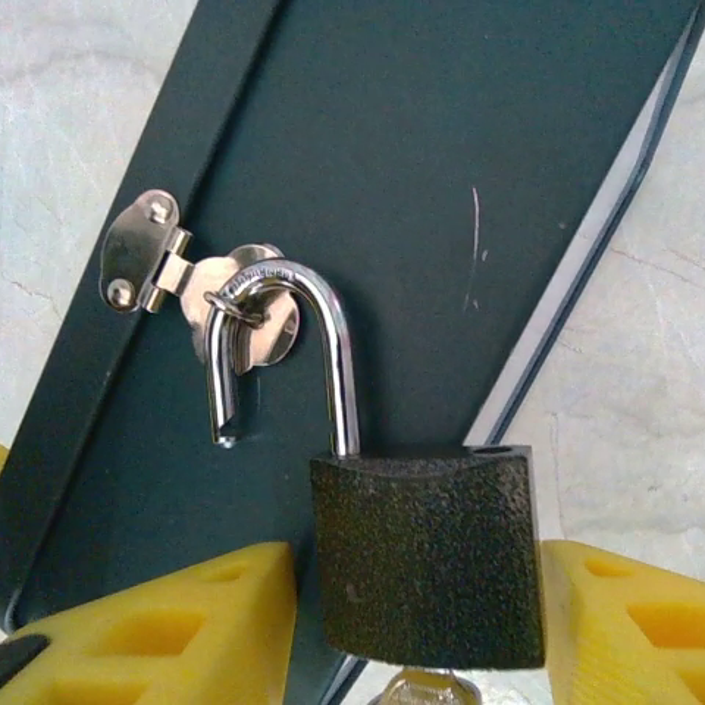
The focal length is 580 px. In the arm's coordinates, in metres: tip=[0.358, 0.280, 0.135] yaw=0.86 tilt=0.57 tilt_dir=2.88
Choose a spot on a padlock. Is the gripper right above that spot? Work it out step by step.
Padlock: pixel (426, 535)
Going straight down, the gripper lands at: (413, 572)
Gap right in the image: about 0.008 m
Gap up in the image: about 0.011 m
Image right, in the arm's axes = (cos(yaw), sin(yaw)) = (cos(0.86), sin(0.86)) = (0.652, 0.758)
Image up, in the arm's axes = (-sin(yaw), cos(yaw)) = (-0.758, 0.652)
Move = gap right * image right + gap up * image up = 0.008 * (0.652, 0.758) + 0.011 * (-0.758, 0.652) = (-0.003, 0.013) m
Goal = tip + move = (0.358, 0.280) + (-0.003, 0.013) = (0.355, 0.293) m
Length of the move = sqrt((-0.003)^2 + 0.013^2) = 0.013 m
Lined up (within 0.02 m)? 0.013 < 0.02, so yes
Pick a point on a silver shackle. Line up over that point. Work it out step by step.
Silver shackle: pixel (269, 275)
Going straight down, the gripper lands at: (413, 572)
Gap right in the image: about -0.018 m
Gap up in the image: about 0.047 m
Image right, in the arm's axes = (cos(yaw), sin(yaw)) = (cos(0.86), sin(0.86)) = (0.652, 0.758)
Image up, in the arm's axes = (-sin(yaw), cos(yaw)) = (-0.758, 0.652)
Move = gap right * image right + gap up * image up = -0.018 * (0.652, 0.758) + 0.047 * (-0.758, 0.652) = (-0.047, 0.017) m
Goal = tip + move = (0.358, 0.280) + (-0.047, 0.017) = (0.311, 0.297) m
Length of the move = sqrt((-0.047)^2 + 0.017^2) = 0.050 m
Lined up to begin with (within 0.02 m)? 0.050 >= 0.02, so no
